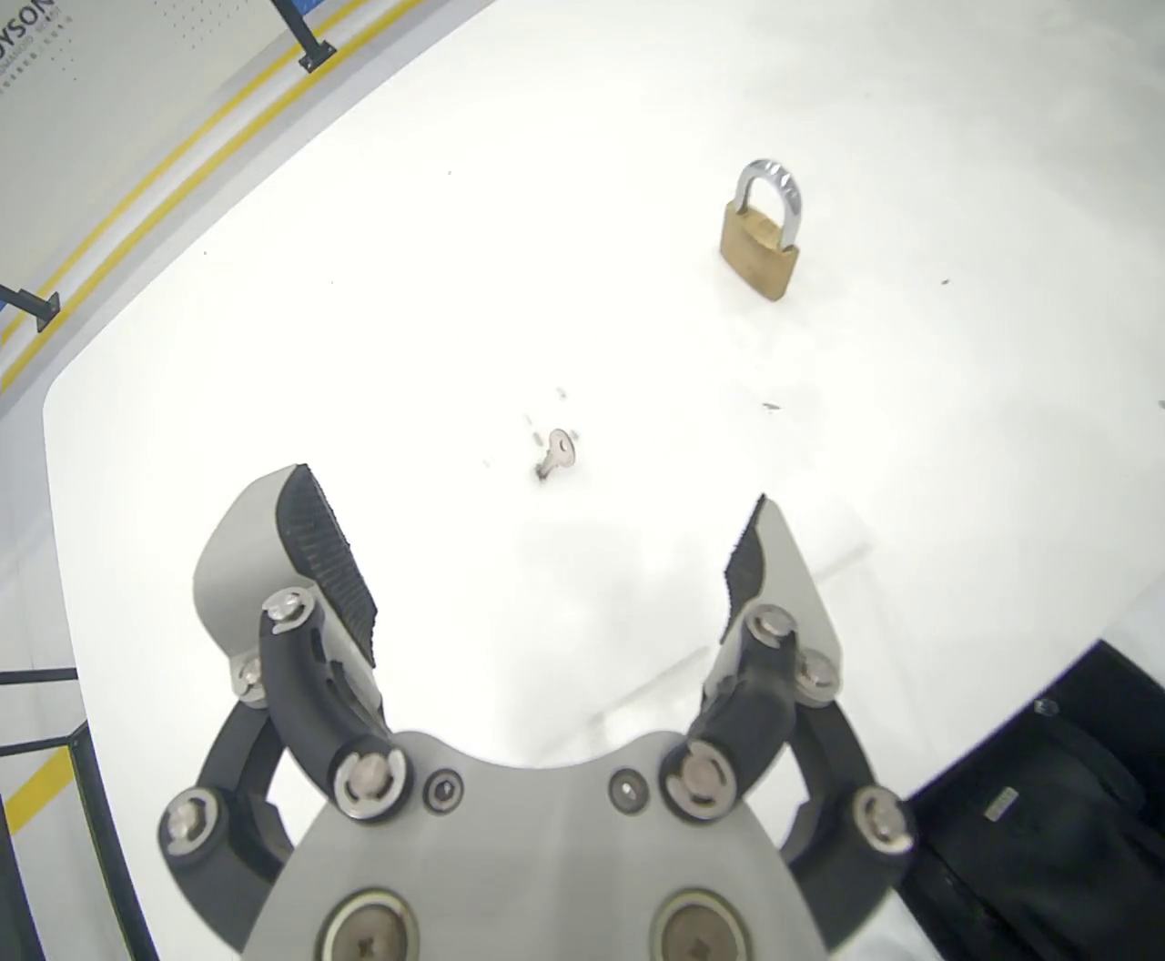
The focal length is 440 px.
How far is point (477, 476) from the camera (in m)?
0.242
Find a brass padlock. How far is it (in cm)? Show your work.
Position in the image: (758, 248)
Edge pixels: (753, 286), (772, 161)
Span in the image = sqrt((772 - 753)**2 + (286 - 161)**2) = 126 px
True span ~ 5.9 cm
Depth = focal length * true span / span in the image = 440 * 5.9 / 126 = 20.6 cm
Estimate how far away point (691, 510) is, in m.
0.208
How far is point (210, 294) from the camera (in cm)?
34.3
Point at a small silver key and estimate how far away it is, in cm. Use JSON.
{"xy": [560, 455], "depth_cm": 23.1}
